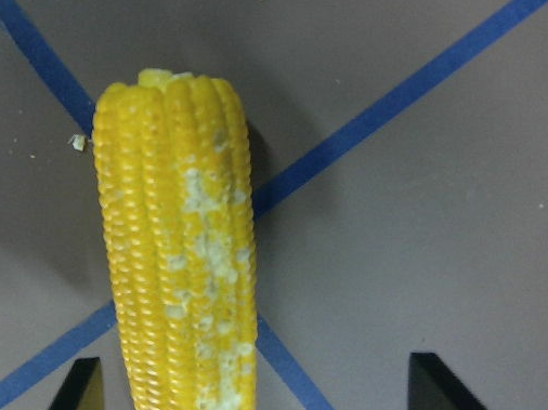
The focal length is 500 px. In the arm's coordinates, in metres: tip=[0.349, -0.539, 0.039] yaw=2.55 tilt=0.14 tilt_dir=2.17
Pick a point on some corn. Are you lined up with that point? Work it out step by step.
Corn: pixel (178, 269)
Spot straight below the gripper: (245, 350)
Error right in the picture ~ -0.022 m
Error up in the picture ~ 0.032 m
Picture right, in the arm's axes = (cos(yaw), sin(yaw)) = (cos(2.55), sin(2.55)) = (-0.830, 0.558)
Picture up, in the arm's axes = (-sin(yaw), cos(yaw)) = (-0.558, -0.830)
Move = error right * picture right + error up * picture up = -0.022 * (-0.830, 0.558) + 0.032 * (-0.558, -0.830) = (0.000, -0.039) m
Goal = tip + move = (0.349, -0.539) + (0.000, -0.039) = (0.349, -0.578) m
Length of the move = sqrt(0.000**2 + (-0.039)**2) = 0.039 m
Lined up (within 0.02 m)? 0.039 >= 0.02, so no
